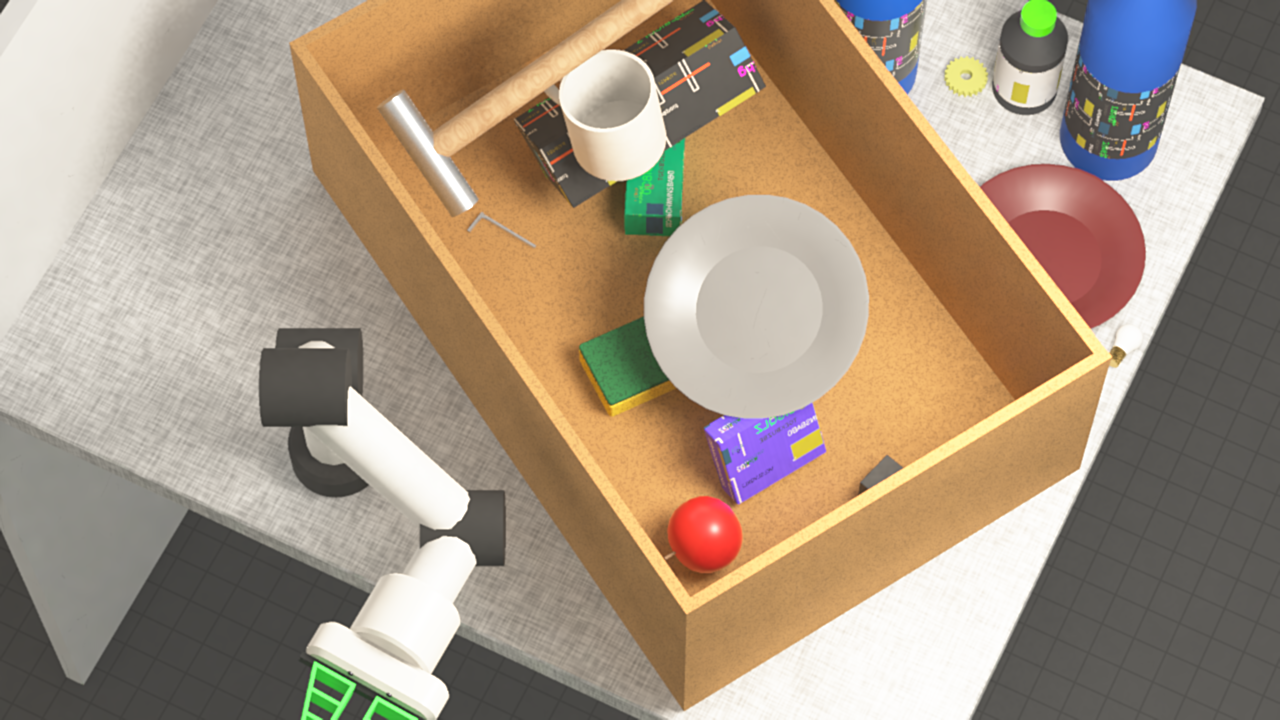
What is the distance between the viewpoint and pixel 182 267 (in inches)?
116.88

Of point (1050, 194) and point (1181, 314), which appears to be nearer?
point (1050, 194)

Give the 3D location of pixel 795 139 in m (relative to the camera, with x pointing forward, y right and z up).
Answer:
(3.019, 0.138, 0.195)

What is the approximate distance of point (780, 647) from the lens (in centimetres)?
280.2

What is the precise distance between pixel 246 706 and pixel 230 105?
2.515 feet

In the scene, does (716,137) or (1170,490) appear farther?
(1170,490)

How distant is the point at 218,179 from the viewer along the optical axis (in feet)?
9.86

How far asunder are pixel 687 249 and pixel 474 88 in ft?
0.98

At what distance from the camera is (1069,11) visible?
3889 mm

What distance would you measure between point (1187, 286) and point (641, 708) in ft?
3.86

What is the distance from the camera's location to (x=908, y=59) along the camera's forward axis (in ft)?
9.76

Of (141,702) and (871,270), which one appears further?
(141,702)

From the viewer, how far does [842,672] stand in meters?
2.81

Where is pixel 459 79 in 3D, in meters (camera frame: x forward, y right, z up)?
(3.007, -0.159, 0.247)

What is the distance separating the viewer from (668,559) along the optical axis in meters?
2.85

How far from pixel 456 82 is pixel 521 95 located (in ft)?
0.68

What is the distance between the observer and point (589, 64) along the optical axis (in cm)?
284.8

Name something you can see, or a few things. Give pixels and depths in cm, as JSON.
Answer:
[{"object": "hammer", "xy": [501, 102], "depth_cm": 281.0}, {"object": "plate", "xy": [756, 306], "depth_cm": 285.0}]
